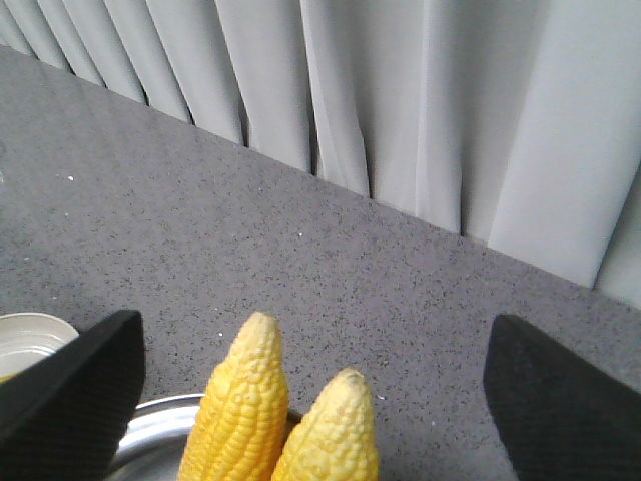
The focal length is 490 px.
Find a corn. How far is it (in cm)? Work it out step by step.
Position in the image: (234, 443)
Edges: (205, 391), (285, 419)
Span in pixels = √((285 − 205)² + (419 − 391)²) = 85 px
Physical span ≈ 4.0 cm
Distance = focal length × physical span ÷ span in pixels = 490 × 4.0 ÷ 85 = 23.1 cm
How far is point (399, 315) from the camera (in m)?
0.475
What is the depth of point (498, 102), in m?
0.423
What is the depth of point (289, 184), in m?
0.644
